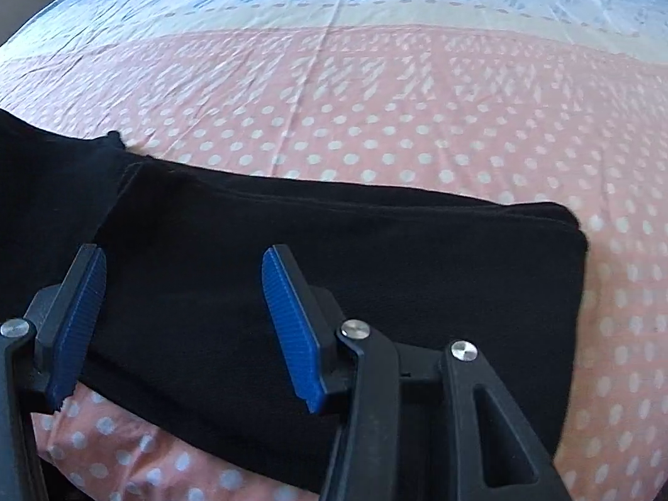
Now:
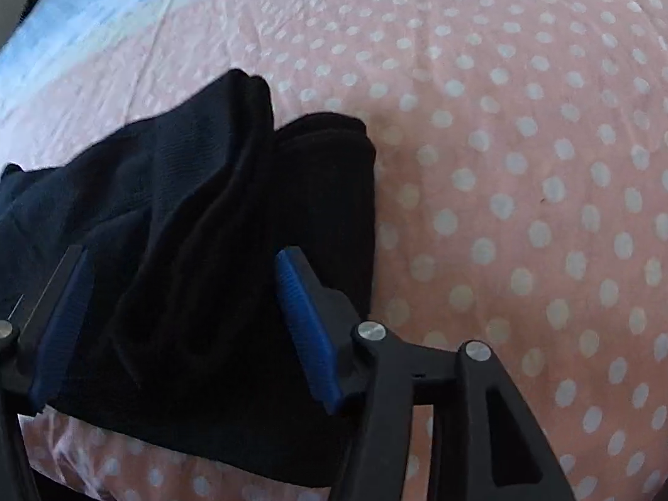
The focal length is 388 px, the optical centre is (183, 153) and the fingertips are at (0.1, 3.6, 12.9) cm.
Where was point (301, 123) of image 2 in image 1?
[540, 208]
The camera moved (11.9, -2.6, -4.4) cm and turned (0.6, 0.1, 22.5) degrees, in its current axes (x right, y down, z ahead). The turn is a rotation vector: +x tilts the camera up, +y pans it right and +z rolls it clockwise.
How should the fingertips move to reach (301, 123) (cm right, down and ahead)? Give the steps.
Same point in image 1: (540, 208)
Lens distortion: too large to triangulate
Depth by eye ~ 15.9 cm
Right of the camera ~ 5.0 cm
Down from the camera ~ -1.3 cm
Offset = (right, down, depth) - fingertips = (5.0, -1.3, 15.9) - (0.1, 3.6, 12.9) = (4.9, -4.9, 3.0) cm
Would the fingertips close on that exact spot? no
